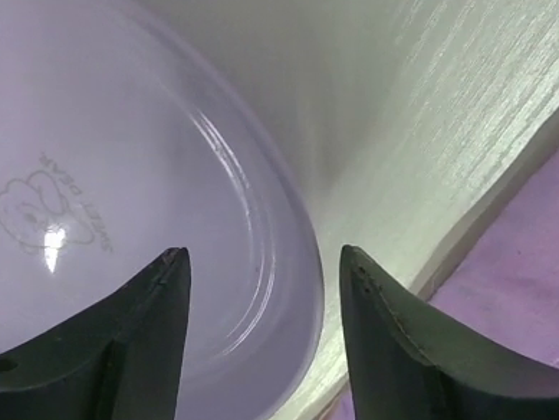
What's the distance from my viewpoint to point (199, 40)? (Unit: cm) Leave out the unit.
14.6

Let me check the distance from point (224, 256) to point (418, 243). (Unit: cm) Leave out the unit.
6.4

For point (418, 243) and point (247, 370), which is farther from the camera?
point (247, 370)

